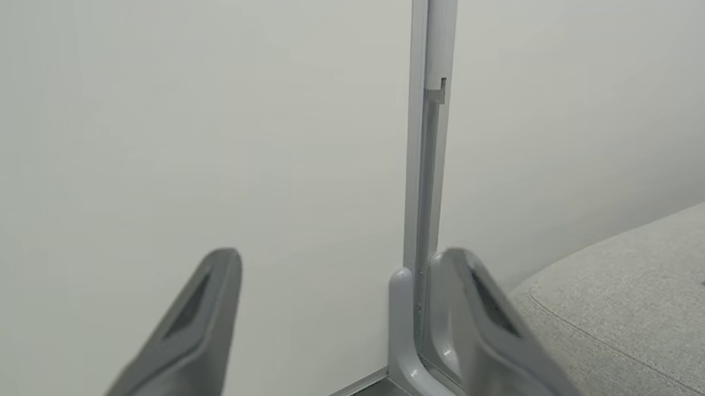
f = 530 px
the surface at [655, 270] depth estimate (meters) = 0.49
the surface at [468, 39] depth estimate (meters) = 0.70
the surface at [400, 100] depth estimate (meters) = 0.66
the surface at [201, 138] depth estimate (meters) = 0.52
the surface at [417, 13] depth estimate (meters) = 0.64
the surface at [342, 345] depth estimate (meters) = 0.72
